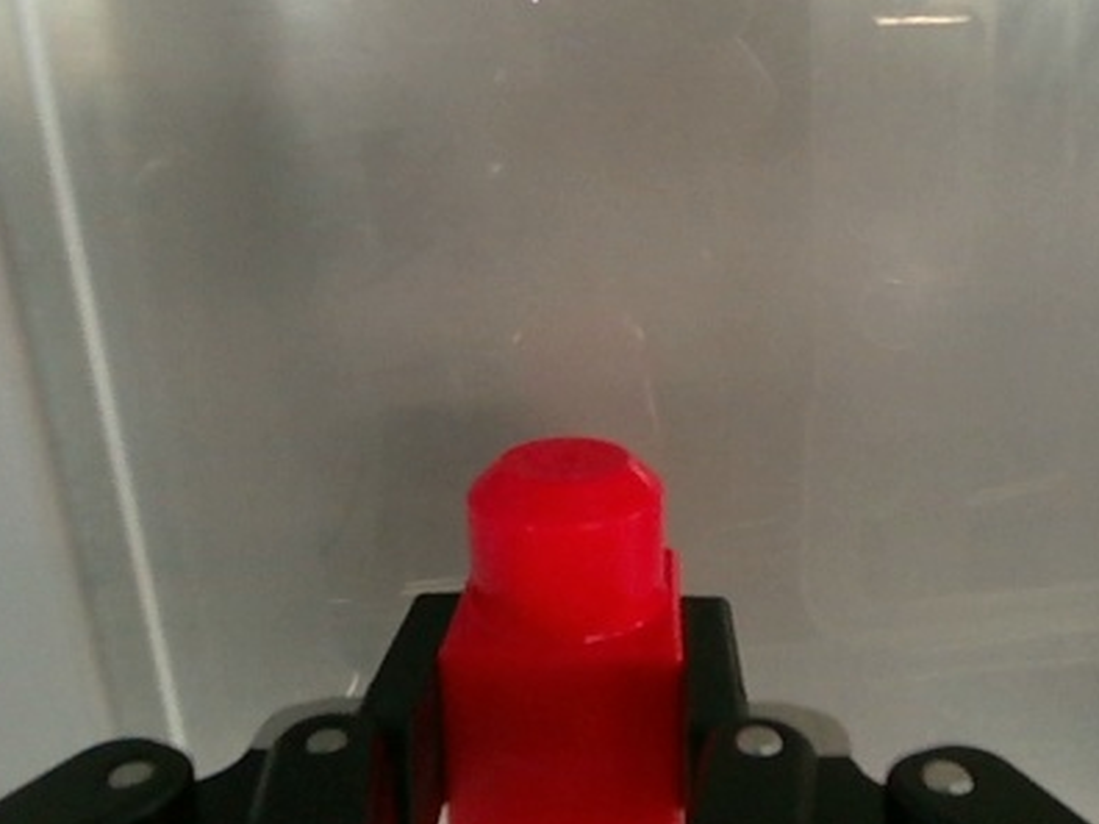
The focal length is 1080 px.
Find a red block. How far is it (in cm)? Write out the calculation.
Pixel: (561, 650)
Opposite edges: (439, 671), (681, 671)
Size in the image = 681 - 439 = 242 px
Real size ≈ 3.0 cm
Distance = focal length * real size / size in the image = 1080 * 3.0 / 242 = 13.4 cm
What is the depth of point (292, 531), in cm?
18.7
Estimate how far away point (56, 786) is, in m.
0.109
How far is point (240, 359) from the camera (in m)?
0.178
